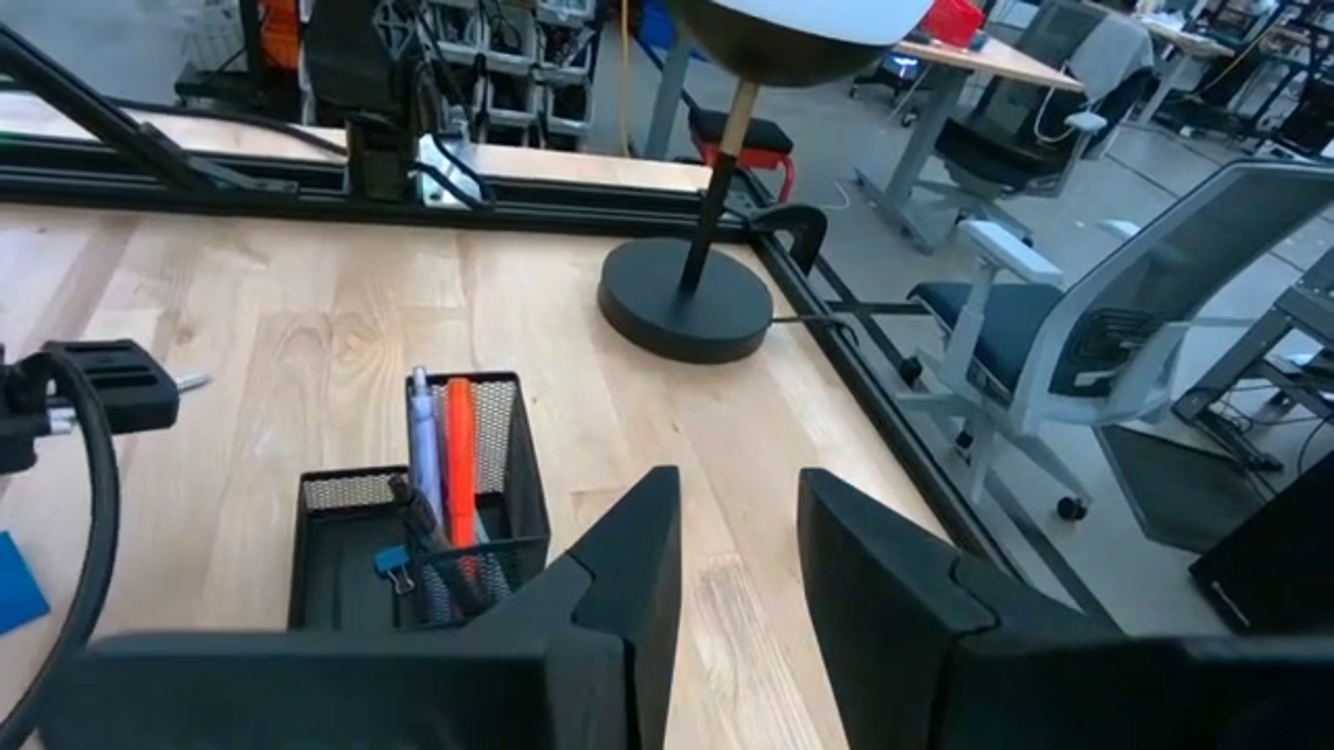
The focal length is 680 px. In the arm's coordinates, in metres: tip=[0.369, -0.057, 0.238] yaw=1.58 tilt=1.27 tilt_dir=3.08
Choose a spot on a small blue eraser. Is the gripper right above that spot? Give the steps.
Small blue eraser: pixel (26, 605)
Where the gripper would land: below the picture
Error right in the picture ≈ -0.246 m
Error up in the picture ≈ 0.092 m
Picture right, in the arm's axes = (cos(yaw), sin(yaw)) = (cos(1.58), sin(1.58)) = (-0.009, 1.000)
Picture up, in the arm's axes = (-sin(yaw), cos(yaw)) = (-1.000, -0.009)
Move = error right × picture right + error up × picture up = -0.246 × (-0.009, 1.000) + 0.092 × (-1.000, -0.009) = (-0.090, -0.247) m
Target = tip + move = (0.369, -0.057) + (-0.090, -0.247) = (0.279, -0.304) m
Distance to move = √((-0.090)² + (-0.247)²) = 0.263 m
Lined up (within 0.02 m)? 0.263 ≥ 0.02, so no
